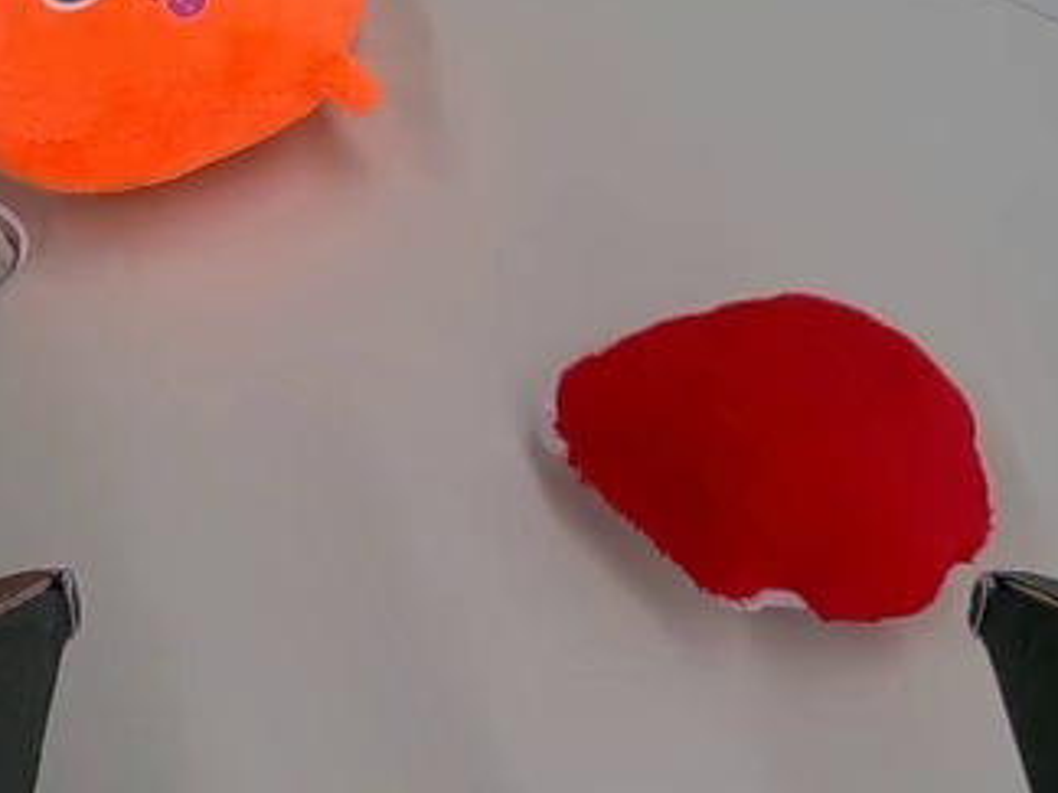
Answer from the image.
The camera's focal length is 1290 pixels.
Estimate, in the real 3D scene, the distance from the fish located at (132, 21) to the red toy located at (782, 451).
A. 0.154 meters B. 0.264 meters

A. 0.154 meters

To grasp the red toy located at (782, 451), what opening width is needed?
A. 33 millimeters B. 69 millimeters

B. 69 millimeters

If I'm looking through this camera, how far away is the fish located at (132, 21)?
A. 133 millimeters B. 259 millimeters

B. 259 millimeters

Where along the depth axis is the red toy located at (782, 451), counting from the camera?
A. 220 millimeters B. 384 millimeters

A. 220 millimeters

